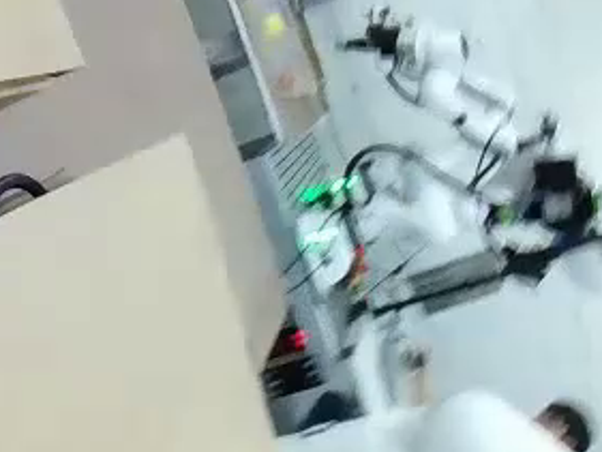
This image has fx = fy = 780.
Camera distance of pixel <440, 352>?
Roughly 3540 mm.

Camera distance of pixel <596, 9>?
Roughly 3040 mm.

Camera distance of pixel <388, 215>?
Roughly 1955 mm.

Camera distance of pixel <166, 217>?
Roughly 426 mm.

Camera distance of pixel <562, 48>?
Roughly 3098 mm.

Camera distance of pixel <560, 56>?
Roughly 3106 mm.

